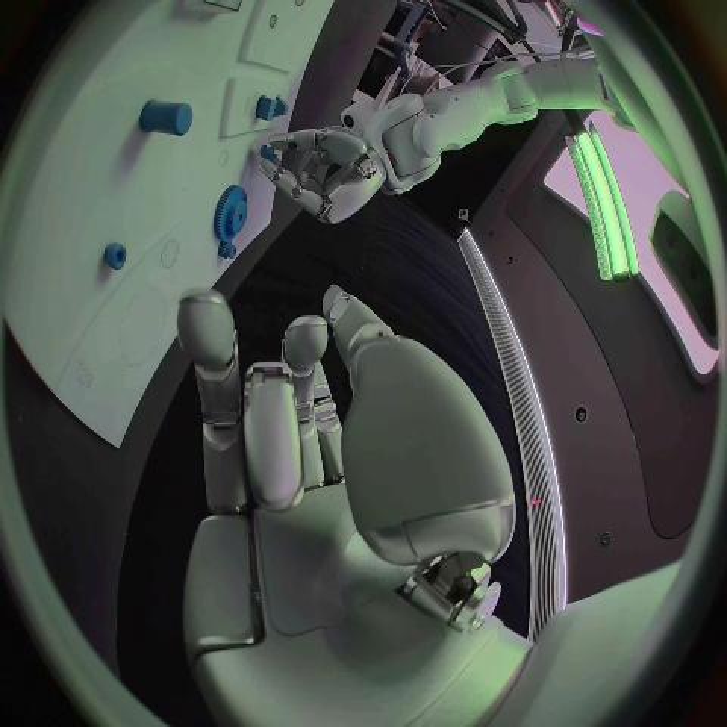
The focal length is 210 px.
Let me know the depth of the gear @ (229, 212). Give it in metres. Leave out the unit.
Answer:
0.197
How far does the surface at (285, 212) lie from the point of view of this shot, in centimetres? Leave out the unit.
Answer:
46.2
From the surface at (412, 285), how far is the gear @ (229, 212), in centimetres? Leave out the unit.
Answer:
142.5
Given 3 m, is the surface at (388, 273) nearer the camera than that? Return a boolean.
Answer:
true
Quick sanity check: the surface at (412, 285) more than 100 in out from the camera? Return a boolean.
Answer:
false
